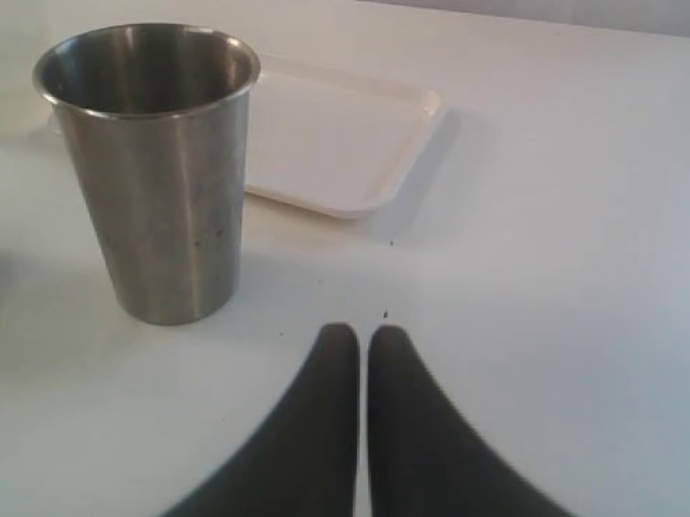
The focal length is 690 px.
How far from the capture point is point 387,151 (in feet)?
1.543

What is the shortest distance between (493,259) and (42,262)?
0.799 feet

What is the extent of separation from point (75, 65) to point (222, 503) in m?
0.263

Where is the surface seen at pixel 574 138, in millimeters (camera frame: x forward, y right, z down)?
(497, 166, -87)

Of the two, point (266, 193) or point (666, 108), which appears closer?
point (266, 193)

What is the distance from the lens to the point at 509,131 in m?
0.503

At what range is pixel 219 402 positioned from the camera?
0.306 meters

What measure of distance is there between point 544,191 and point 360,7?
346mm

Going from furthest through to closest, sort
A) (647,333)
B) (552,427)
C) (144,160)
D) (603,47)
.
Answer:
(603,47) → (647,333) → (552,427) → (144,160)

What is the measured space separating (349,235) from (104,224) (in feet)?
0.485

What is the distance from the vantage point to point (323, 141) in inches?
18.79

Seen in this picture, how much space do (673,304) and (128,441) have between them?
0.275 meters

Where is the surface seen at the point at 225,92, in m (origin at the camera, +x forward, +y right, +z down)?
(0.311, -0.054, -0.076)

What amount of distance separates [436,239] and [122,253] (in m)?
0.178

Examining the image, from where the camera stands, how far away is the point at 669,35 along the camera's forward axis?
0.669 metres

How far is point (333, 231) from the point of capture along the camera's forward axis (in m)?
0.402

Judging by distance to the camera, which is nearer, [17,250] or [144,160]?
[144,160]

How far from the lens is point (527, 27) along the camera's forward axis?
0.665 m

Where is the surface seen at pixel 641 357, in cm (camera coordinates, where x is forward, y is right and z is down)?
(33.5, 14.1, 4.7)

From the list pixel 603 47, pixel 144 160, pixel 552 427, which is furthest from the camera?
pixel 603 47

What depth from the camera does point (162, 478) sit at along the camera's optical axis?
278 millimetres

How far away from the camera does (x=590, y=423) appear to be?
0.998 feet

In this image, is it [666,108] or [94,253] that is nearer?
[94,253]
